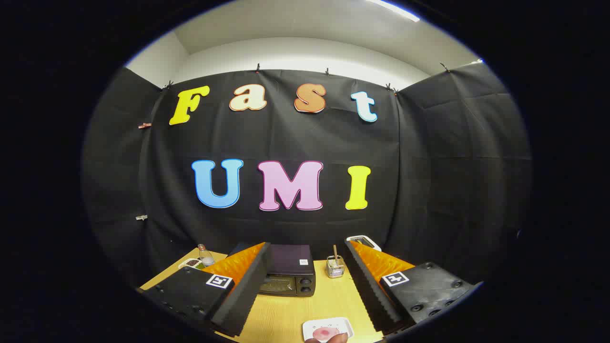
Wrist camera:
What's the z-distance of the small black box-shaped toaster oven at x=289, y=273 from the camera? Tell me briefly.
Approximately 0.404 m.
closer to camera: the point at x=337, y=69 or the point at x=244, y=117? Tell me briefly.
The point at x=244, y=117 is closer to the camera.
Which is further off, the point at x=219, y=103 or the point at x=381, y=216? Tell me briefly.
the point at x=381, y=216
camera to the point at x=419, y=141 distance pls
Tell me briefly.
0.934 m or so.
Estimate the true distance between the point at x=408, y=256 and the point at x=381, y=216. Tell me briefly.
~0.474 m
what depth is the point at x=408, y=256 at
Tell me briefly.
The point at x=408, y=256 sits about 0.879 m away.
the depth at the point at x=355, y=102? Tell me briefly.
The point at x=355, y=102 sits about 0.965 m away.
